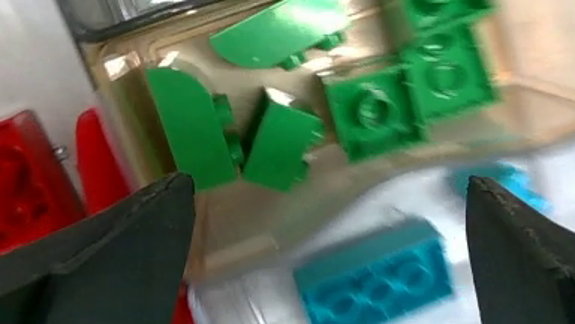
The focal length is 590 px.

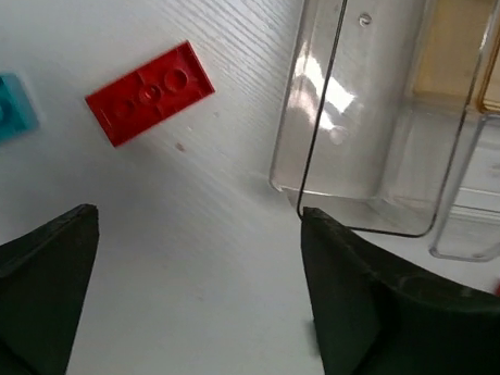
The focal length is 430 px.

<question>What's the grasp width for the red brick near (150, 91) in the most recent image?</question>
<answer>3.2cm.</answer>
